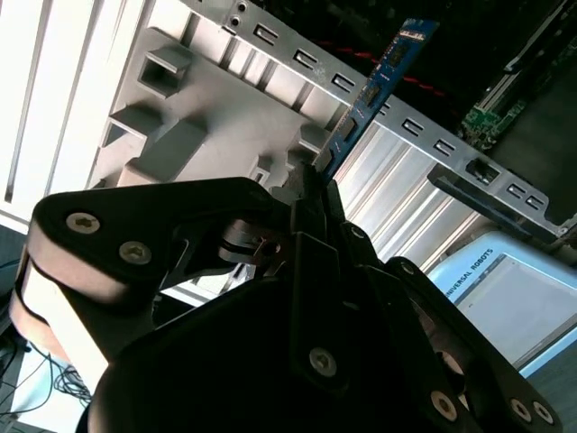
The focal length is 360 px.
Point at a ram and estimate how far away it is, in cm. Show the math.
Position in the image: (374, 85)
Endpoints: (323, 170), (423, 20)
Size in the image = sqrt((423 - 323)^2 + (170 - 20)^2) = 180 px
Real size ≈ 7.0 cm
Depth = focal length * real size / size in the image = 360 * 7.0 / 180 = 14.0 cm
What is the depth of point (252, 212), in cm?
11.0
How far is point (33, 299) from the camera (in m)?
0.081
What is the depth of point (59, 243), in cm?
7.0
